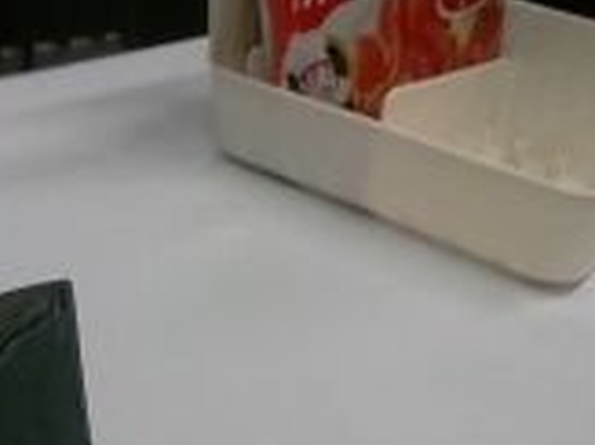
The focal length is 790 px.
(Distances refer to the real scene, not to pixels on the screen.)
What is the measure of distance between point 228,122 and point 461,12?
13.0 cm

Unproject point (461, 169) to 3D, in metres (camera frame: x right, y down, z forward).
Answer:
(0.071, -0.022, 0.337)

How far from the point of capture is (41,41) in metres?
2.535

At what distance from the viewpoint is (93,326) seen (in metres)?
0.292

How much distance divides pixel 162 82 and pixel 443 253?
257 mm

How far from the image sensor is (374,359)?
287 millimetres

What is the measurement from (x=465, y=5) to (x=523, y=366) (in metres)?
0.197

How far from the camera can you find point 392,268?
0.348 m

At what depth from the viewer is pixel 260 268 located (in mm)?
339

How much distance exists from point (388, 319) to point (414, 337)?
0.046 feet

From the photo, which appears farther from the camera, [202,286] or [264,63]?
[264,63]

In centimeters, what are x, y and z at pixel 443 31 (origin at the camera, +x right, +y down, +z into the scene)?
(7.4, -9.5, 39.9)

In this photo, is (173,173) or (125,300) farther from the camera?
(173,173)

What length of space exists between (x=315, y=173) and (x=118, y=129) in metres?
0.131

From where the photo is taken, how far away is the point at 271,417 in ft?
0.835

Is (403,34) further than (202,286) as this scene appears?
Yes

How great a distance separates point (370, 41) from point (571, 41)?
117 millimetres

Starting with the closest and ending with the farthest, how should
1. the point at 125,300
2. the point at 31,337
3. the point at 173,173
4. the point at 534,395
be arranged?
the point at 31,337 → the point at 534,395 → the point at 125,300 → the point at 173,173

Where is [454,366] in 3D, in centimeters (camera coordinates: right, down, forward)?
(5.9, 5.4, 28.7)

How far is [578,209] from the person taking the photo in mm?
315

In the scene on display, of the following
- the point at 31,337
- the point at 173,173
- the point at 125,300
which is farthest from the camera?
the point at 173,173

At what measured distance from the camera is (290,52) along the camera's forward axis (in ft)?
1.236

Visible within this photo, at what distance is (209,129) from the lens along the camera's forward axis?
473mm
